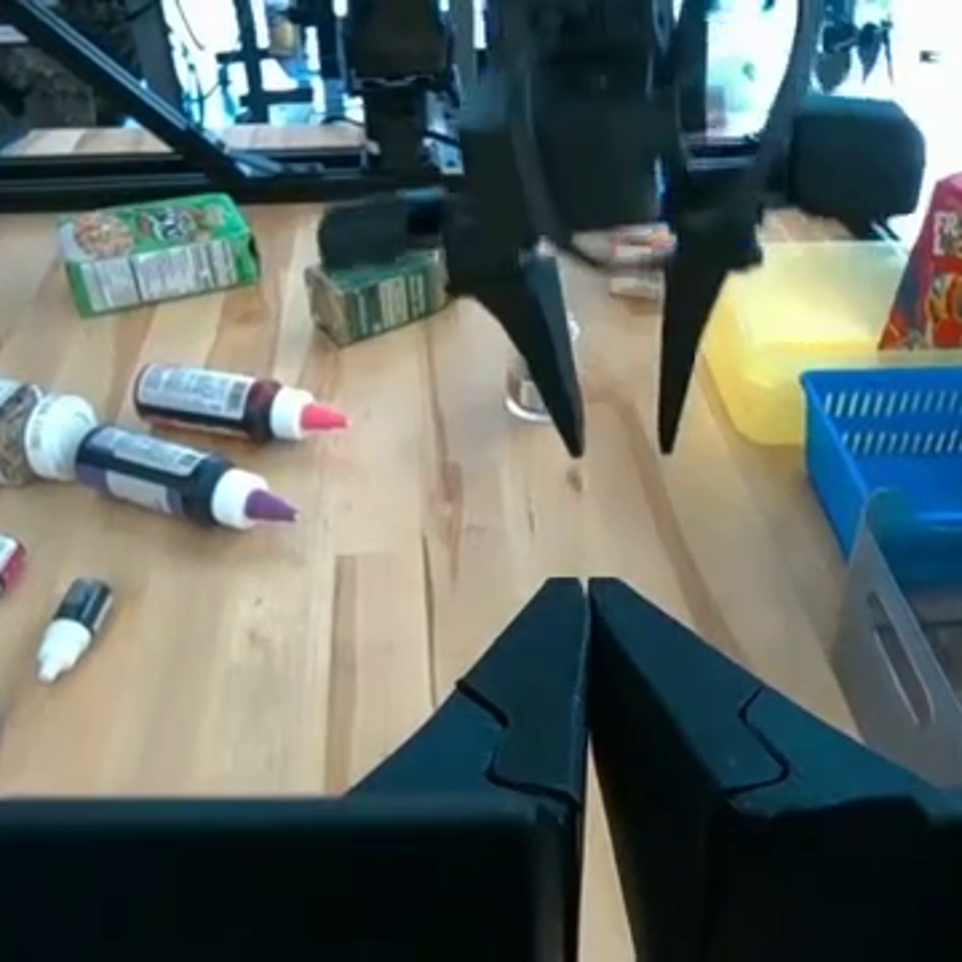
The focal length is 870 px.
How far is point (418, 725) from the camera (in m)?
0.36
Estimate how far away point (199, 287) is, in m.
0.61
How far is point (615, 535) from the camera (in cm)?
44.2
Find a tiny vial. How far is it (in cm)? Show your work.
Location: (76, 626)
Opposite edges: (46, 682), (98, 579)
Apparent span = √((98 − 46)² + (682 − 579)²) = 115 px
Actual span ≈ 4.9 cm
Distance from the camera = focal length × actual span ÷ apparent span = 870 × 4.9 ÷ 115 = 37.1 cm
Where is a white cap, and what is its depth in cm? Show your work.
Location: (62, 418)
Opposite edges: (39, 473), (73, 397)
Apparent span = √((73 − 39)² + (473 − 397)²) = 83 px
Actual span ≈ 4.2 cm
Distance from the camera = focal length × actual span ÷ apparent span = 870 × 4.2 ÷ 83 = 44.0 cm
